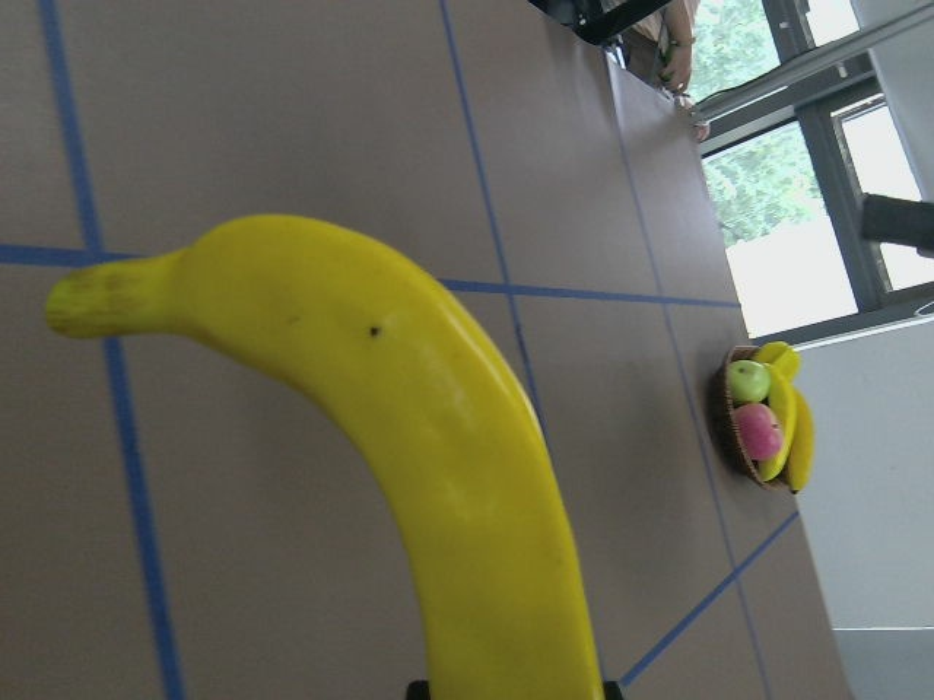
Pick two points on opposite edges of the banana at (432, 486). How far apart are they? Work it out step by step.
Real size: about 12.4 cm
Edges: (187, 248), (594, 643)
Size in pixels = sqrt((594 - 187)^2 + (643 - 248)^2) = 567 px
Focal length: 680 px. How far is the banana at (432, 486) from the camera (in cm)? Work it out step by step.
Depth = focal length * real size / size in pixels = 680 * 12.4 / 567 = 14.9 cm
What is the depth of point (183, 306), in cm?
15.4
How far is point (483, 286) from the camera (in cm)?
54.0
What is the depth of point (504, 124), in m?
0.626
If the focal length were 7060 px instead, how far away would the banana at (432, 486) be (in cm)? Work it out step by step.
Depth = focal length * real size / size in pixels = 7060 * 12.4 / 567 = 154.4 cm
